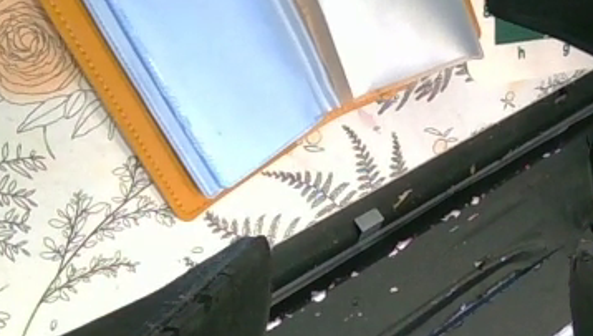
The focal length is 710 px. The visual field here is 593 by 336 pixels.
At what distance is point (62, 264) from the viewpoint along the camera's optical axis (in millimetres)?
277

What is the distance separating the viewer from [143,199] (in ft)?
0.94

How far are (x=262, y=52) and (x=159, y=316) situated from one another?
189mm

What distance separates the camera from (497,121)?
14.46 inches

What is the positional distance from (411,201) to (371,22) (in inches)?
4.21

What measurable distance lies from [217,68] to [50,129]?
6.1 centimetres

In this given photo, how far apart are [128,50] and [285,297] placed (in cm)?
13.5

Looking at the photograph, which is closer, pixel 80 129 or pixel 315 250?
pixel 80 129

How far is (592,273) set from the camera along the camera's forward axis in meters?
0.12

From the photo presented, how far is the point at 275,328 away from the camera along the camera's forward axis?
1.070 feet

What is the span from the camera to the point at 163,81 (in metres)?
0.27

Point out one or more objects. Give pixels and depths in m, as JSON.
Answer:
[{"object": "card holder", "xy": [250, 24], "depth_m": 0.276}]

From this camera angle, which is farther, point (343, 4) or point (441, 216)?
point (441, 216)

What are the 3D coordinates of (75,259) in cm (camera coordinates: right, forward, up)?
(-7.9, 27.9, -3.3)

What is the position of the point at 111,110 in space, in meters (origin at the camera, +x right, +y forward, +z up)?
(-0.063, 0.267, 0.021)

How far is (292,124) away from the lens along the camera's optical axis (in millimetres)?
296

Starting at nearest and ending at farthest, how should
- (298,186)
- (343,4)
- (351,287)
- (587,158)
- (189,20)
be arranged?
(189,20)
(343,4)
(298,186)
(351,287)
(587,158)

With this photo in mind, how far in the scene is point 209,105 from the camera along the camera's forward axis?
0.28 meters
